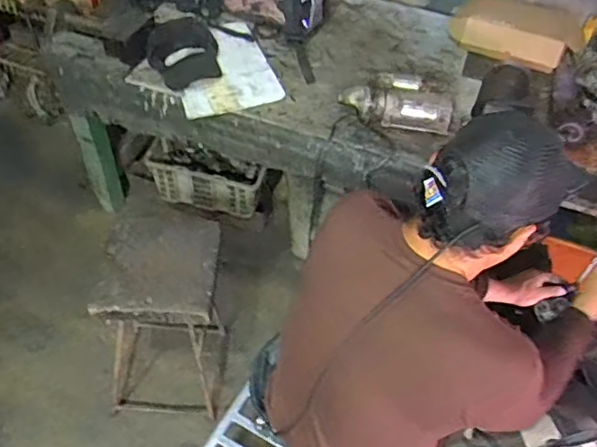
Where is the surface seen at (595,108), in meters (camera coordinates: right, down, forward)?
(0.821, -0.319, 1.621)

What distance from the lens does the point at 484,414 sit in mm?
874

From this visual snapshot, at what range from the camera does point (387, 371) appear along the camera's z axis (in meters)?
0.880

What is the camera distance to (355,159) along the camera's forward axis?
1.452 m

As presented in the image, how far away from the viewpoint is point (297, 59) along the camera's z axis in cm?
168.9

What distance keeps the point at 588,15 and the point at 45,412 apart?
205.0 centimetres

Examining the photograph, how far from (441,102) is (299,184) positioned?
1.402ft

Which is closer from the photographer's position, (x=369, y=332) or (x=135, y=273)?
(x=369, y=332)

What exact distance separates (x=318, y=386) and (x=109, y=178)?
1247 millimetres

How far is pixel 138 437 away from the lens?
149.8cm

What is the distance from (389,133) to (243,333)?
0.757 meters

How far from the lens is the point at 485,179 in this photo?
0.775 m

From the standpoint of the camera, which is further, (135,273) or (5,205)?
(5,205)

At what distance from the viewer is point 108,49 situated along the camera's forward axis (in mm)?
1553

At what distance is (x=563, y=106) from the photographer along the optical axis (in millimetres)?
1654

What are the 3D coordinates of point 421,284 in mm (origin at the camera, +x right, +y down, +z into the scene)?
(173, 85, 824)

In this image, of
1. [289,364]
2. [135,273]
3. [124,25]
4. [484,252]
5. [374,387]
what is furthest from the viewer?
[124,25]

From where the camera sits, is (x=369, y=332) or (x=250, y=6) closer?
(x=369, y=332)

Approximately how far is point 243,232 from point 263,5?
70.0cm

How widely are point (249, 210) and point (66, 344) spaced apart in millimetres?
658

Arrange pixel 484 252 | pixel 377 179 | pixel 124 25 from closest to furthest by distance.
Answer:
pixel 484 252
pixel 377 179
pixel 124 25

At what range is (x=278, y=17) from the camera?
170.1 cm

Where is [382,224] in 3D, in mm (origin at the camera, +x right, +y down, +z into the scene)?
(130, 2, 906)
